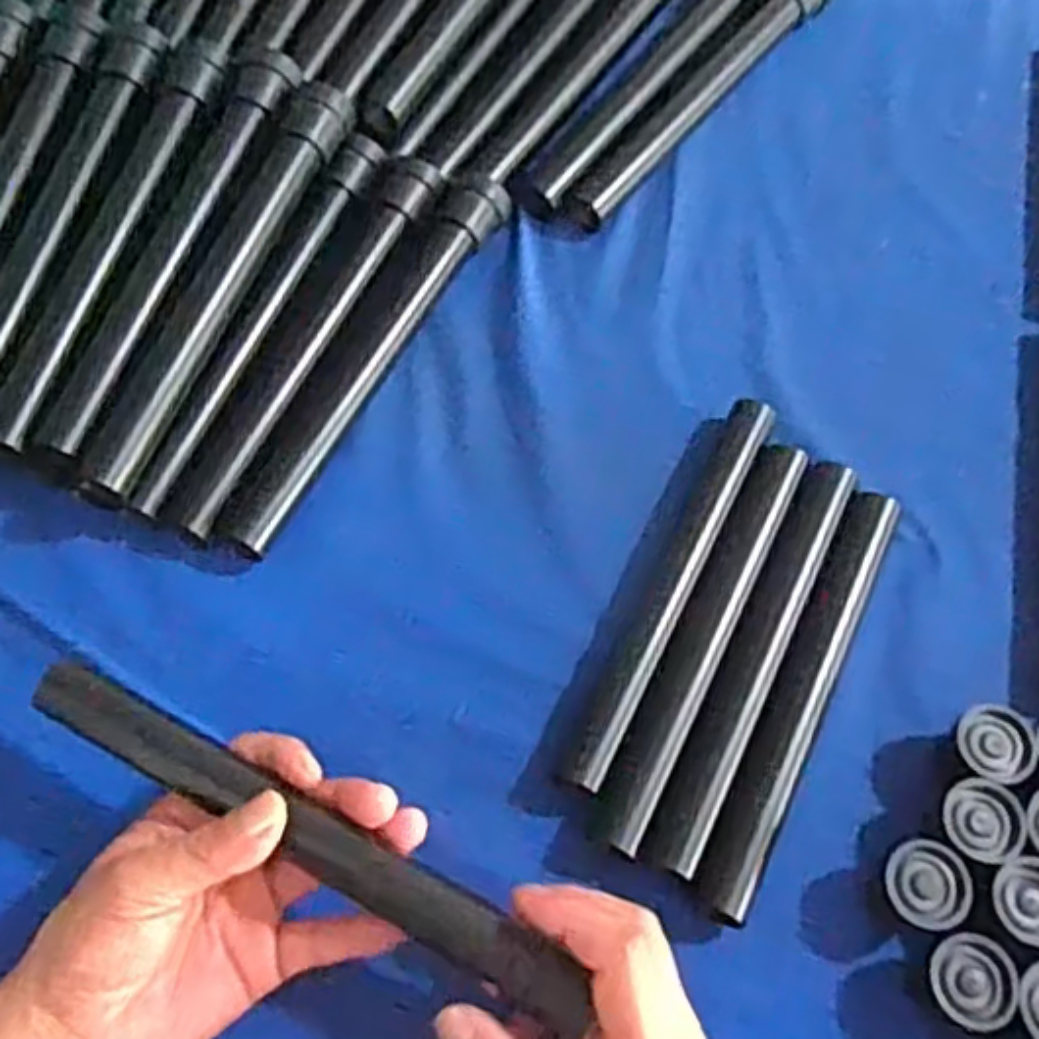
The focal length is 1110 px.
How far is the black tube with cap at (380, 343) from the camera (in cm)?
57.2
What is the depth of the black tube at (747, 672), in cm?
52.3
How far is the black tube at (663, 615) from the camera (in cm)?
53.5
